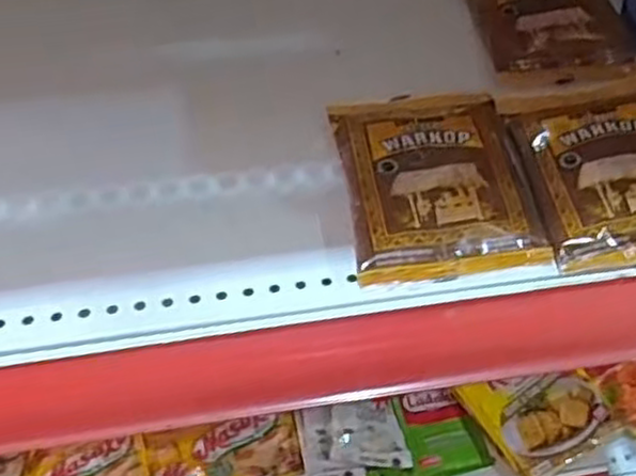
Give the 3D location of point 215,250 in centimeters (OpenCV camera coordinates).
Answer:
(-5.0, 0.7, 39.2)

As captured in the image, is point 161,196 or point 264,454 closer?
point 161,196

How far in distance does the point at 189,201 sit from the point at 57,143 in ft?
0.67

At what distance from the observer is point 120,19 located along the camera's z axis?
23.72 inches

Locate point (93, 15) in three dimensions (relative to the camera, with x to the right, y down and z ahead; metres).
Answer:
(-0.163, -0.163, 0.609)

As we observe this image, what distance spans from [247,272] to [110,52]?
0.29 meters

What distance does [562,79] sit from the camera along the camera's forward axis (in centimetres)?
44.8

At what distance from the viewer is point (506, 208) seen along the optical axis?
382 millimetres

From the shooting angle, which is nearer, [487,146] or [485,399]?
[487,146]

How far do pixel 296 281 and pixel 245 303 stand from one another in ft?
0.09

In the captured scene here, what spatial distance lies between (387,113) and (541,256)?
123 mm

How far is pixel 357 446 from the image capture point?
0.58 meters

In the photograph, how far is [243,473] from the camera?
572 millimetres

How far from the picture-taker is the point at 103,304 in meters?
0.38

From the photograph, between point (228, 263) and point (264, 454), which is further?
point (264, 454)

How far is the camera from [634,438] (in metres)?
0.61

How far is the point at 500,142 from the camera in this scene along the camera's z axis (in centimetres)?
41.5

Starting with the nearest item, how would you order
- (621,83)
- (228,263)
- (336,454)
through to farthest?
(228,263), (621,83), (336,454)

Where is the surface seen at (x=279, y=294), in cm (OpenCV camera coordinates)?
(-1.8, 2.7, 37.5)

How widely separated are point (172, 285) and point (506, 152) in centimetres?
18.7

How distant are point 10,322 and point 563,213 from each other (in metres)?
0.27

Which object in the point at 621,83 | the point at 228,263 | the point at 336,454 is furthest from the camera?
the point at 336,454

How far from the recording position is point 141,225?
1.325 feet
